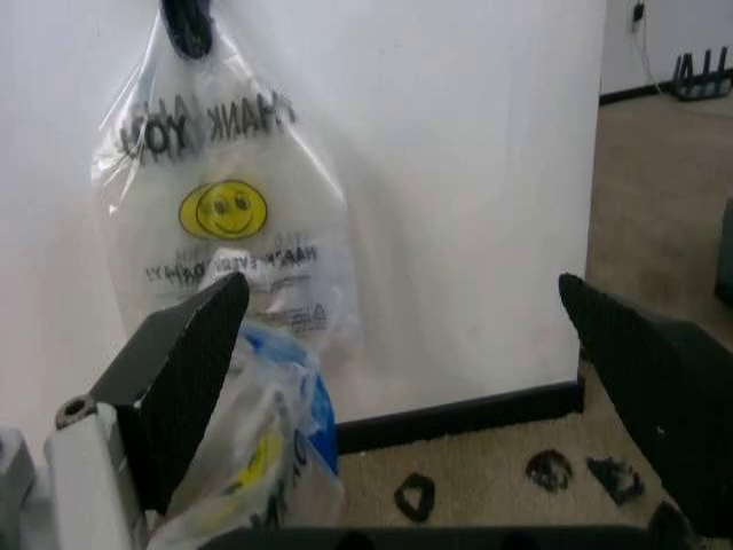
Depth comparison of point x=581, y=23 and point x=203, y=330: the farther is point x=581, y=23.
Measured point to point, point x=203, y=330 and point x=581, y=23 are 55.3 cm apart.
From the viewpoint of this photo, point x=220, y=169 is 47.4 cm away.
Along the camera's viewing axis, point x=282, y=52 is 46.8 cm out.
